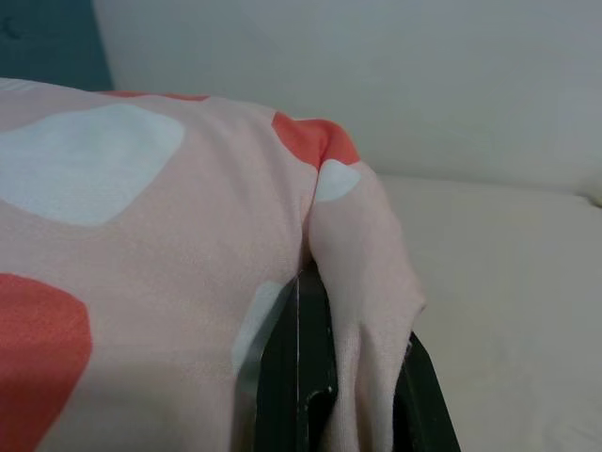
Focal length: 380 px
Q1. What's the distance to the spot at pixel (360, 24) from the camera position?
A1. 78.0 cm

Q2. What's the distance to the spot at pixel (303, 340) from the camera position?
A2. 7.2 cm

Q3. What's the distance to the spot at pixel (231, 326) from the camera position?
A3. 8.3 cm

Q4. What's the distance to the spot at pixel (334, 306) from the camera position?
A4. 7.8 cm

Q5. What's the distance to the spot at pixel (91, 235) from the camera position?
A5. 7.7 cm

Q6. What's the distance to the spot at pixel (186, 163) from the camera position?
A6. 10.5 cm

